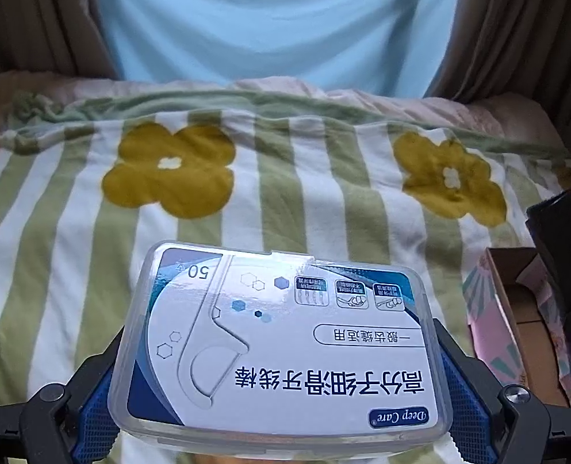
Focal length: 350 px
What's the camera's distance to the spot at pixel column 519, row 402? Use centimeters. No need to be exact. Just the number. 7
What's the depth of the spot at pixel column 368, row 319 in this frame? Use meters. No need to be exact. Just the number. 0.09
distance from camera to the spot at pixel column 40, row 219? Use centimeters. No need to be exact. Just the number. 50
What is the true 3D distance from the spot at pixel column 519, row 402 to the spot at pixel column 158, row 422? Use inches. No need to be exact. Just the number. 3
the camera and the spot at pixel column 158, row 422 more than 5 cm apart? yes
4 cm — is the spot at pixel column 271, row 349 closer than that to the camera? no
